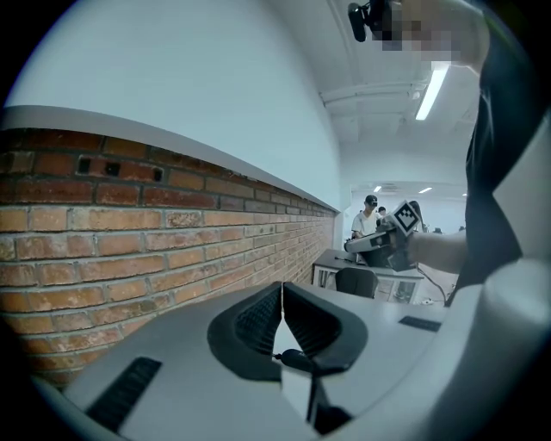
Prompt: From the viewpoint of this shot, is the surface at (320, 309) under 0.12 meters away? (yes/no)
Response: Yes

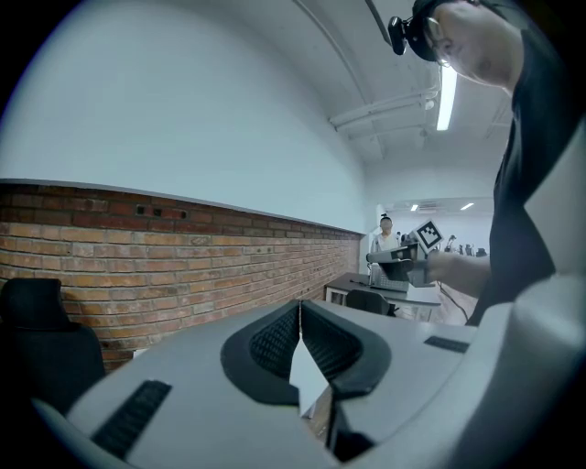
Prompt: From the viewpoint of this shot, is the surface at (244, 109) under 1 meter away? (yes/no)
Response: Yes

